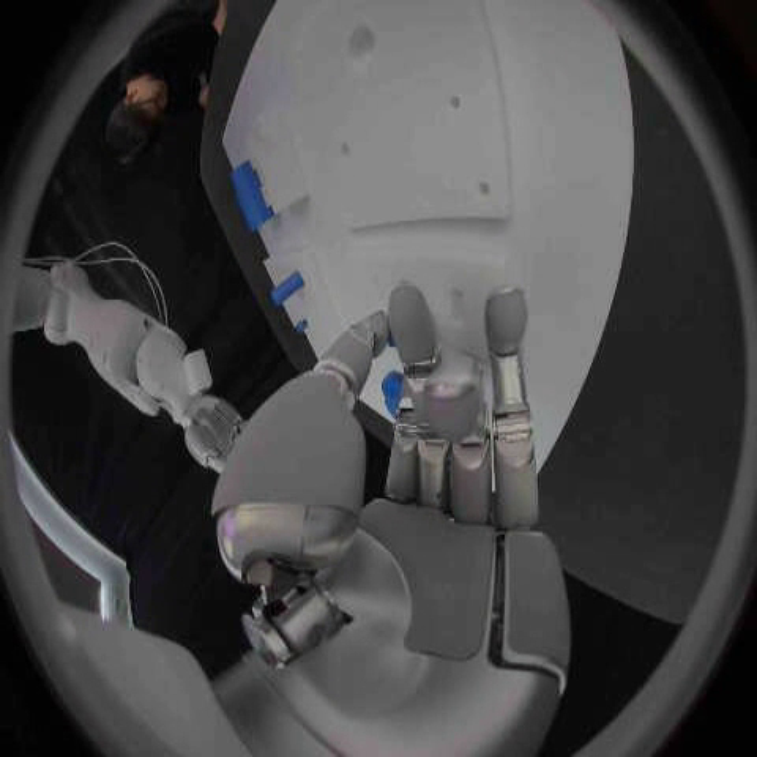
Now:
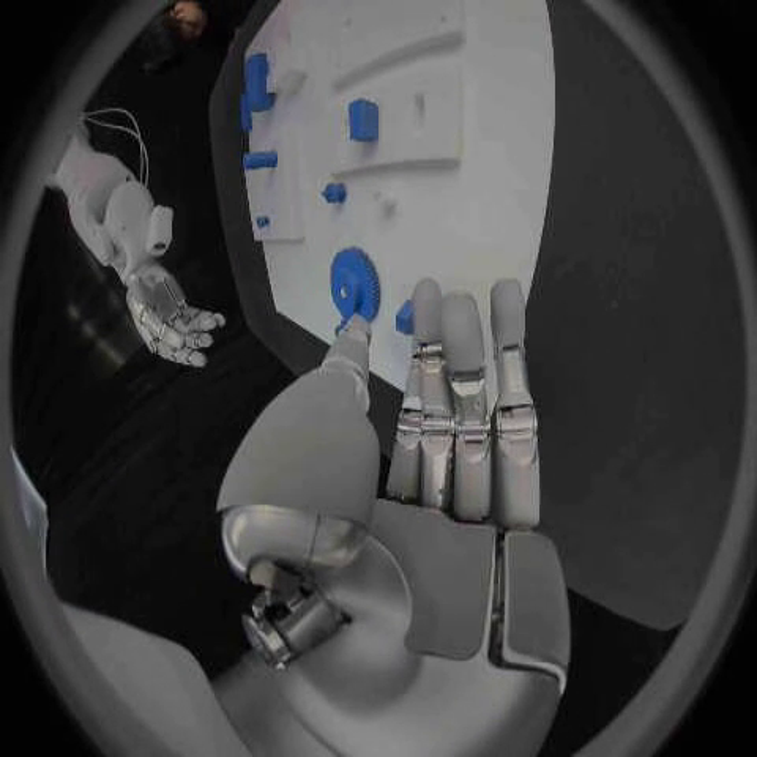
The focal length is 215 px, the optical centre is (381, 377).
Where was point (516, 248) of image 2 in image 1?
[547, 419]
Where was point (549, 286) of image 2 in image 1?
[572, 441]
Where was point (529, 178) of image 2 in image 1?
[565, 379]
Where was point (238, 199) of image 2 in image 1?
[265, 278]
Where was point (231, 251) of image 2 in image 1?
[267, 313]
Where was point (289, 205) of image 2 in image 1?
[327, 320]
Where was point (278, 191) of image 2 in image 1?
[311, 304]
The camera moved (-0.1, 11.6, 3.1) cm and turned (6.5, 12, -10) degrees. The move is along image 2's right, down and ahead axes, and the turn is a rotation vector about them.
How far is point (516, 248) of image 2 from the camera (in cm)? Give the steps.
In image 1: (547, 419)
Lens distortion: too large to triangulate
Estimated depth ≈ 10.4 cm
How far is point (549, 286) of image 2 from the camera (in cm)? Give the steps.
In image 1: (572, 441)
Lens distortion: too large to triangulate
Estimated depth ≈ 10.2 cm
